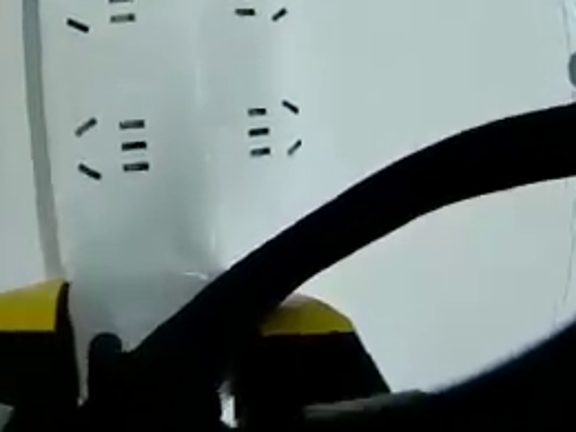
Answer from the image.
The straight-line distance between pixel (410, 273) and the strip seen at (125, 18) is 174 millimetres.
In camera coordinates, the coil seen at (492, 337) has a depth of 271 millimetres.
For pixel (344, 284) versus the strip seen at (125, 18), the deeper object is pixel (344, 284).
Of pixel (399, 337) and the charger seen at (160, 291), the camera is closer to the charger seen at (160, 291).
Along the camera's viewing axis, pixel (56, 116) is 129 millimetres out.
